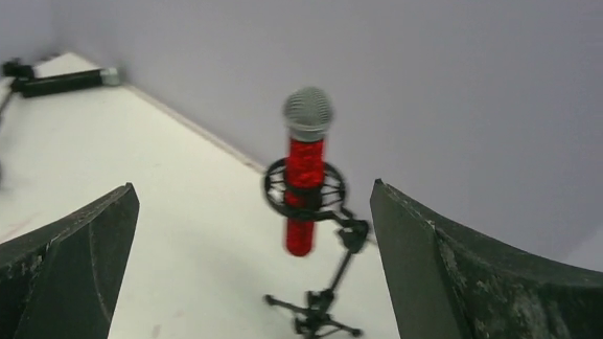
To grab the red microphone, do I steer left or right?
Right.
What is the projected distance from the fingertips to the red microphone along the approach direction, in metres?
0.187 m.
